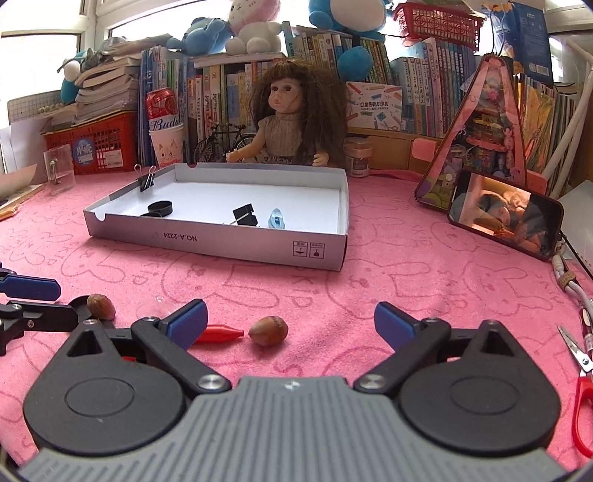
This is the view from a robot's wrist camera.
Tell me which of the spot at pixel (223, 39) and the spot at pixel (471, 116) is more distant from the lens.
spot at pixel (223, 39)
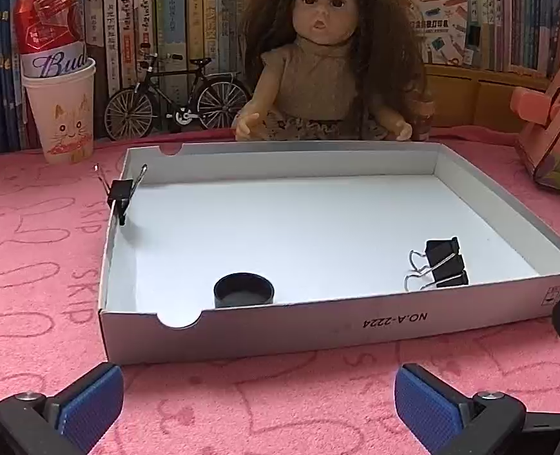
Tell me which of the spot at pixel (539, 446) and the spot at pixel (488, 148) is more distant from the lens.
spot at pixel (488, 148)
